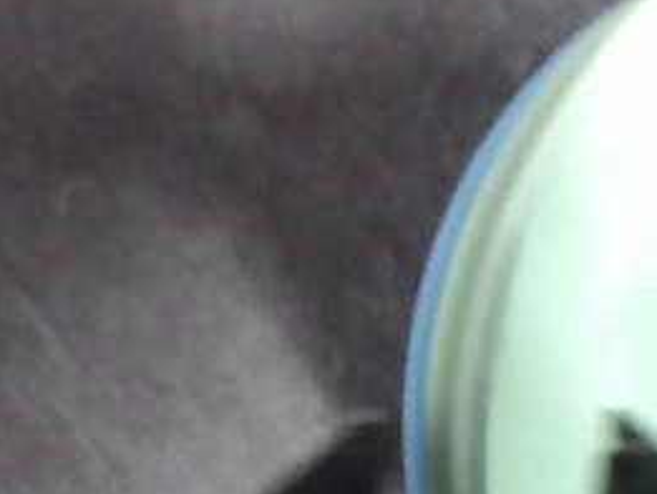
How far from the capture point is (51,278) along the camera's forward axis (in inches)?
7.79

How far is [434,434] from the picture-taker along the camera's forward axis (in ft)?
0.448

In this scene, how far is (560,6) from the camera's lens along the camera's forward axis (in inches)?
8.35

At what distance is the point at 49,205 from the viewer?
19.8cm

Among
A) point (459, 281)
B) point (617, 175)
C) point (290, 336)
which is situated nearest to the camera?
point (459, 281)

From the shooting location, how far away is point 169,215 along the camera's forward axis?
7.91 inches

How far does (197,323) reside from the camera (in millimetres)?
200

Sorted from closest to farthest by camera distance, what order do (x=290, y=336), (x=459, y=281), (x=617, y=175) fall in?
(x=459, y=281) < (x=617, y=175) < (x=290, y=336)

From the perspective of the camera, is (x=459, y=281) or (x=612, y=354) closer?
(x=459, y=281)

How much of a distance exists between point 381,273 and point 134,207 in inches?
1.71

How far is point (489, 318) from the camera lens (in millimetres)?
133

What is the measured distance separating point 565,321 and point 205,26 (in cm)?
8.1

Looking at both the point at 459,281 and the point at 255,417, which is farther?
the point at 255,417

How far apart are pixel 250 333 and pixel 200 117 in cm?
3.8

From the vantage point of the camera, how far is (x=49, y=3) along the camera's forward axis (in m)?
0.201

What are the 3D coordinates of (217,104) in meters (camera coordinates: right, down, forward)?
(-0.019, -0.025, 0.203)

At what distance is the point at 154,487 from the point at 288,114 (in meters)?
0.067

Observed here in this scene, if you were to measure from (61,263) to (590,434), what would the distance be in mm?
92

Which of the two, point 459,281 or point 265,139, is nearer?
point 459,281

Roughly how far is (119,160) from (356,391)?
0.186ft

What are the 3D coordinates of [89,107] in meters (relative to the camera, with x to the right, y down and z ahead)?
(-0.040, -0.024, 0.200)

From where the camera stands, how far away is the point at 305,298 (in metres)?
0.203

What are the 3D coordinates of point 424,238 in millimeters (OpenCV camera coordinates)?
(17, -2, 207)
